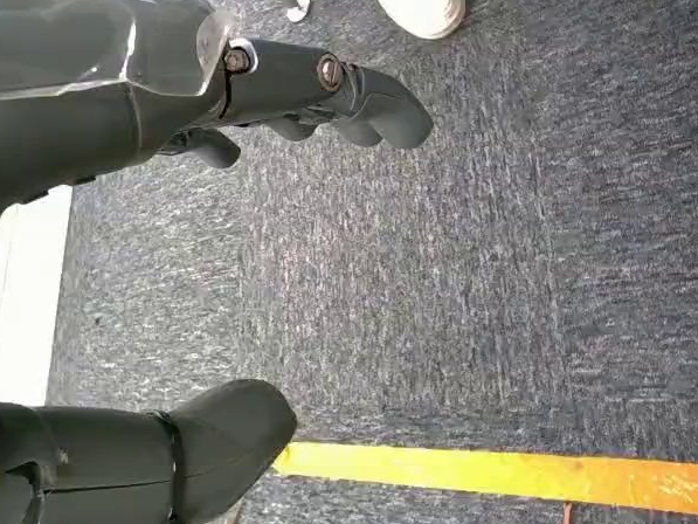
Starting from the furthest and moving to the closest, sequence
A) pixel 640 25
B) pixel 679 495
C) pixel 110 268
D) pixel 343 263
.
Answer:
pixel 110 268 > pixel 343 263 > pixel 640 25 > pixel 679 495

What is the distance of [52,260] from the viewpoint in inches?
41.63

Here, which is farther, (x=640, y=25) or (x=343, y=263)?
(x=343, y=263)

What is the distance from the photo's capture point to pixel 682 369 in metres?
0.50

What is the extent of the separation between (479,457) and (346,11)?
0.68 meters

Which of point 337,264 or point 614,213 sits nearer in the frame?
point 614,213

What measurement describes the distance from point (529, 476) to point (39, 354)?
3.217ft

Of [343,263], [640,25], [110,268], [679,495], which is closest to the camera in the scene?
[679,495]

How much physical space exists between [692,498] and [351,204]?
0.49 metres

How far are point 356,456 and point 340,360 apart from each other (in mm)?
124

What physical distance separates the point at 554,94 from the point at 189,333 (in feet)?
2.12

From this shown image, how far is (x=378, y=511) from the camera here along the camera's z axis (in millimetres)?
620

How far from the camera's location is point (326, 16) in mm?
828

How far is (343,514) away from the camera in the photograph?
0.64 metres

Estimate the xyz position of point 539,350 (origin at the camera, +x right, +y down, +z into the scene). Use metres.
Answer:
(0.204, 0.096, 0.563)

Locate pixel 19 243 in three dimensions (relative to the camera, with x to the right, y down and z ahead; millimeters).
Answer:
(-704, -39, 1000)

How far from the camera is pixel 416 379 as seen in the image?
627mm

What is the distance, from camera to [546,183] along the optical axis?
23.42 inches

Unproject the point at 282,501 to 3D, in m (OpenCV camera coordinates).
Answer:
(-0.094, 0.335, 0.692)

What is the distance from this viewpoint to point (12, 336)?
974 millimetres

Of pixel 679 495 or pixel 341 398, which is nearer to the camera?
pixel 679 495

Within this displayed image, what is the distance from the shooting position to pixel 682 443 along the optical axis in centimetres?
48.4

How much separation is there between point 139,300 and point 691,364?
0.83 metres
